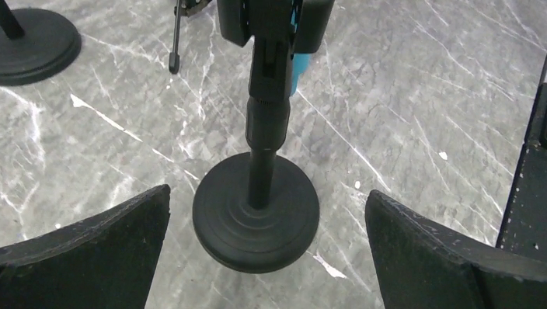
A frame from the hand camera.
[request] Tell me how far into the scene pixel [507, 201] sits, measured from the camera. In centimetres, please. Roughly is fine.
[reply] Estimated at 33 centimetres.
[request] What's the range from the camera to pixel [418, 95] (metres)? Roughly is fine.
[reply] Maybe 0.40 metres.
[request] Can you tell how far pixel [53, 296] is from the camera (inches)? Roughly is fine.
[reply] Close to 3 inches.
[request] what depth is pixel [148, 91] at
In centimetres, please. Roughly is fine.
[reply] Estimated at 36 centimetres.
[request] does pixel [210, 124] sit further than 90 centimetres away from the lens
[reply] nope
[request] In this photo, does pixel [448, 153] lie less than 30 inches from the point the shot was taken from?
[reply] yep
